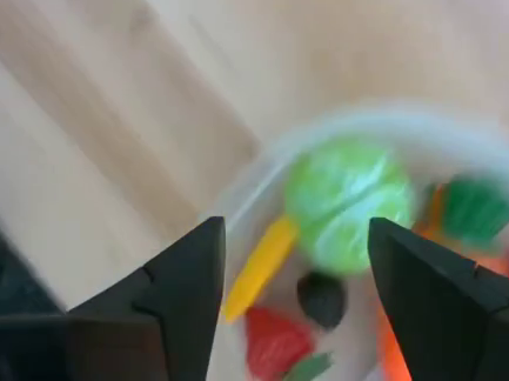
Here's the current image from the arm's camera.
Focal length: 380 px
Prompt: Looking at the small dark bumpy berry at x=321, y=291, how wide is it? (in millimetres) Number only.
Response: 27

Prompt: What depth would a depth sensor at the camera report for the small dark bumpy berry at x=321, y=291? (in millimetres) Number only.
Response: 179

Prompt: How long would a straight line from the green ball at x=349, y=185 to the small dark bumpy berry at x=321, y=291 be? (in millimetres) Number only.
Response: 62

